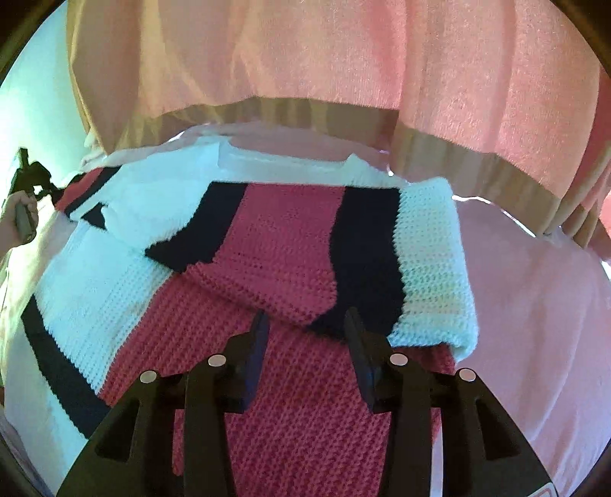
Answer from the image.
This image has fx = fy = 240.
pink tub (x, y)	no pink tub visible
lens-to-point at (198,123) distance	371 mm
the point at (357,241) z distance from camera	182 mm
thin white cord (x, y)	can't see any thin white cord
knitted sweater (x, y)	(267,245)
